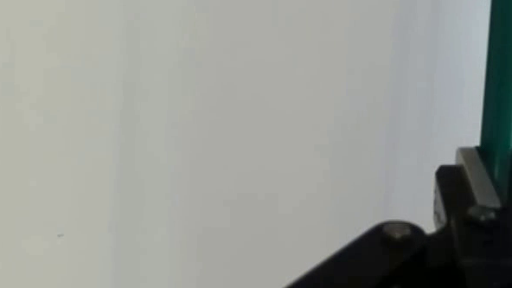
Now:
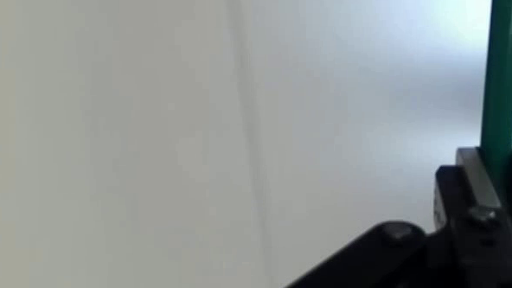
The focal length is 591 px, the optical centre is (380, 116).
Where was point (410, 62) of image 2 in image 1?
out of view
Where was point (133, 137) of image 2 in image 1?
[215, 16]
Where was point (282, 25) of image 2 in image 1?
out of view
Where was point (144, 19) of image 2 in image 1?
out of view
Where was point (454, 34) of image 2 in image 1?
out of view
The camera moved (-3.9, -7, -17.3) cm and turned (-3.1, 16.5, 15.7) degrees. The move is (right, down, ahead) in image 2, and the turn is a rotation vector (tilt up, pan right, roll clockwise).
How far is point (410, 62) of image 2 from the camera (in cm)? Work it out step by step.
Same point in image 1: out of view, so can't triangulate
Estimated depth ≈ 117.4 cm
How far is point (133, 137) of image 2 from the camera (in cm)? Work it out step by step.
Same point in image 1: (215, 16)
Lens distortion: small
Corrected for the turn = (215, 16) rotated by (3.1, -16.5, -15.7) degrees = (-22, 48)
Shift in x = -22 − 133 = -155 px
Pixels from centre = -22 − 380 = -402 px
Depth = (focal length × move right − pixels from centre × move ahead) / shift = (591 × (-3.9) − (-402) × (-17.3)) / (-155) = (-2304.9 − 6954.6) / (-155) = -9259.5 / (-155) = 59.7 cm
